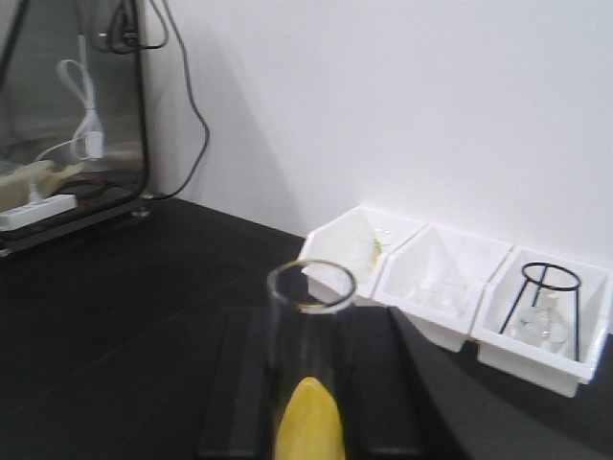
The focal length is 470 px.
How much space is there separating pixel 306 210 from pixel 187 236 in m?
0.282

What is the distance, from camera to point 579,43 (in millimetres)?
705

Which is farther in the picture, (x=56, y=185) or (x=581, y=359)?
(x=56, y=185)

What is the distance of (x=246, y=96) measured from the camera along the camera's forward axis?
1.091m

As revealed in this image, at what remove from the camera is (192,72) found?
116.6 centimetres

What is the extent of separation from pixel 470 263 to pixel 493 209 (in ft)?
0.361

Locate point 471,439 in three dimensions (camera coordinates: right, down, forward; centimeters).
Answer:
(2.3, 3.1, 6.5)

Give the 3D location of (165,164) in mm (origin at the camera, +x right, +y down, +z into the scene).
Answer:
(-392, -143, 1322)

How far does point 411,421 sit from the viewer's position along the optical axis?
0.260ft

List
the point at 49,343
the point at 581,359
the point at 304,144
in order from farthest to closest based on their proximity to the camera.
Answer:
the point at 304,144
the point at 49,343
the point at 581,359

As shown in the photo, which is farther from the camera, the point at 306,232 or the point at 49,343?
the point at 306,232

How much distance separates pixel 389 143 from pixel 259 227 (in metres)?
0.399

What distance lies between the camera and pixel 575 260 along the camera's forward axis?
2.608 ft

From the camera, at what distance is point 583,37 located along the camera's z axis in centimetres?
70.0

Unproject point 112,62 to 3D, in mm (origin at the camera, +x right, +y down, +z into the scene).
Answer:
(-418, -331, 1030)

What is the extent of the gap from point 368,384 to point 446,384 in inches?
0.54

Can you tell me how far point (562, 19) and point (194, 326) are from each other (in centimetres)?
73.9

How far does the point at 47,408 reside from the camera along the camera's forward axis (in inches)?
23.81

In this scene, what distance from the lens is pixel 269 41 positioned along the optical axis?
101.4 cm

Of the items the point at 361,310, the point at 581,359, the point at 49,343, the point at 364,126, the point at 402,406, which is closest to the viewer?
the point at 402,406

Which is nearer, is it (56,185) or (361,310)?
(361,310)

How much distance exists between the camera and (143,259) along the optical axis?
3.241 ft

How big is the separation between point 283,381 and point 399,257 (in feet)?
2.371
